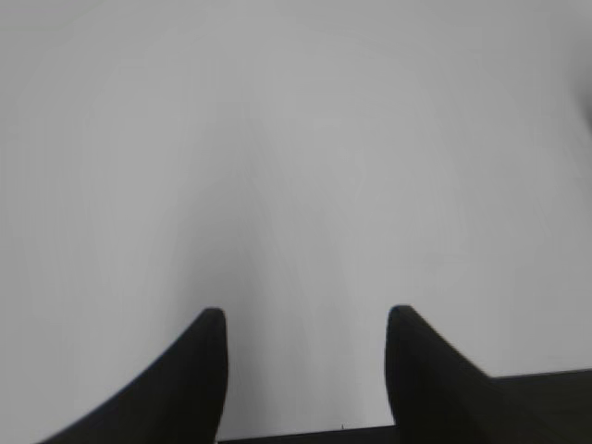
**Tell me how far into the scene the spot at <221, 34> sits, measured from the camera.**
48.0cm.

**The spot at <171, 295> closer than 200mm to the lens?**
No.

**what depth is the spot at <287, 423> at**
30.3cm.

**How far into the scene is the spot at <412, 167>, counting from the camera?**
39.8cm.

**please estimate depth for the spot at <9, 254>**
36.6cm.

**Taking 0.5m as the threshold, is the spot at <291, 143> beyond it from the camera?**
No.

